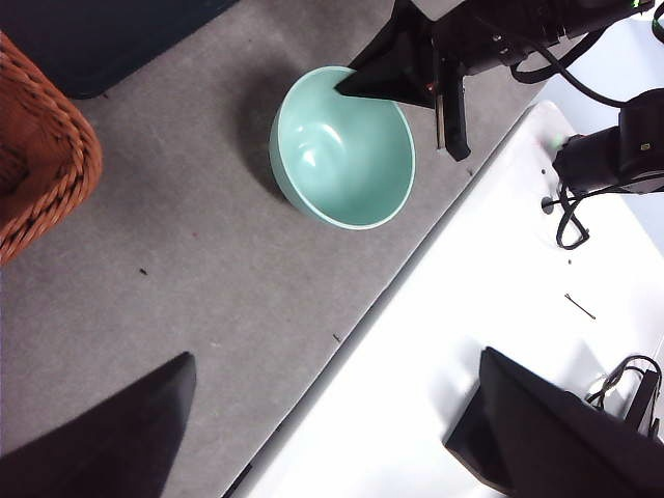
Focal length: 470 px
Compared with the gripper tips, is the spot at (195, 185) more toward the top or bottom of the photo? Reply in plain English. The spot at (195, 185) is closer to the top edge than the gripper tips.
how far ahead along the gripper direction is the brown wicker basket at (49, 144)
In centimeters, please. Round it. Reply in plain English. The gripper's remaining advance to be level with the brown wicker basket at (49, 144) is 16 centimeters.
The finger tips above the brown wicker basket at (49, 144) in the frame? No.
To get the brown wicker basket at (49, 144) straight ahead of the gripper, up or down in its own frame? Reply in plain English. In the end effector's frame, pointing straight at the brown wicker basket at (49, 144) requires the gripper to move up.
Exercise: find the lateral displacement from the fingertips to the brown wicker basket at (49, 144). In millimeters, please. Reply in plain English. Taken left-right from the claw, the brown wicker basket at (49, 144) is located 162 millimeters to the left.
